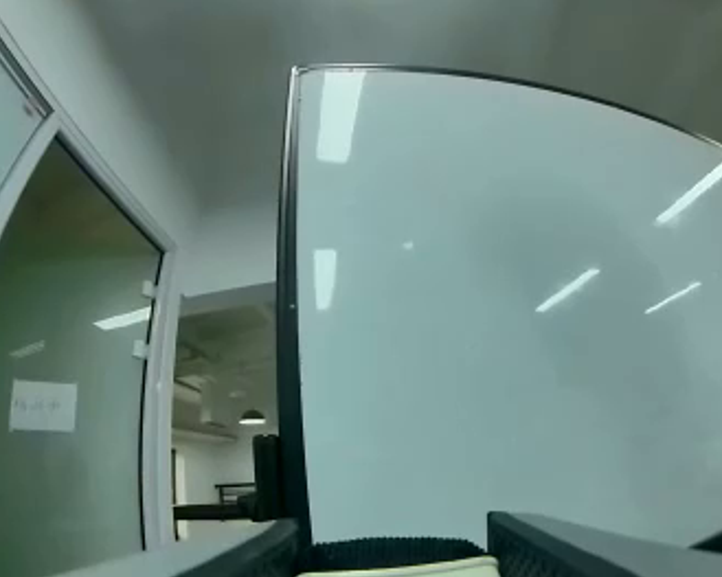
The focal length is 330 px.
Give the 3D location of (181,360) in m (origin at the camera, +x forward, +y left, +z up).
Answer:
(3.338, 1.977, -0.723)

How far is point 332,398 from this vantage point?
264 millimetres

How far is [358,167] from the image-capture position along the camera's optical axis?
0.402m

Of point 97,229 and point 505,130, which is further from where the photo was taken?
point 97,229

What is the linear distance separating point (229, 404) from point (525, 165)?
3.572 m

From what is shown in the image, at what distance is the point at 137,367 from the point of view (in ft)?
4.662

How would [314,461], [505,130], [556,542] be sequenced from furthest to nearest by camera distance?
1. [505,130]
2. [314,461]
3. [556,542]

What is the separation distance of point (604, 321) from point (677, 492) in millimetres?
205

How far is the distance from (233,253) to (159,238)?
0.425 m

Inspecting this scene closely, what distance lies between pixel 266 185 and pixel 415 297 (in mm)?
2077

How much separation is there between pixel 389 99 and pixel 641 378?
497 millimetres

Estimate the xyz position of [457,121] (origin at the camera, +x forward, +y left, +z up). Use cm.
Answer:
(46.4, -13.5, 24.7)

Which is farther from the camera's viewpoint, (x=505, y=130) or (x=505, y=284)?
(x=505, y=130)

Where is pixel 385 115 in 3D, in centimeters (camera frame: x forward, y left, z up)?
(46.1, -3.1, 24.7)

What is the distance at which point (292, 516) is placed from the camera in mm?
211

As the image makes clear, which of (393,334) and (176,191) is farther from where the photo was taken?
(176,191)

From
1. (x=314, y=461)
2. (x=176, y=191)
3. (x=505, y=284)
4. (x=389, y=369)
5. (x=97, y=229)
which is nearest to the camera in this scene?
(x=314, y=461)

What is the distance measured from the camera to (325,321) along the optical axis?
0.980 feet

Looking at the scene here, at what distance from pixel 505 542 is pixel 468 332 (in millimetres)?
243

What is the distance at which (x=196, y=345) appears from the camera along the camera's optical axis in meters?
3.283

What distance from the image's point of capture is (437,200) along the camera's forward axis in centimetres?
37.9

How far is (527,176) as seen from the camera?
0.413 m

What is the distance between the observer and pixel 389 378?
0.273 m
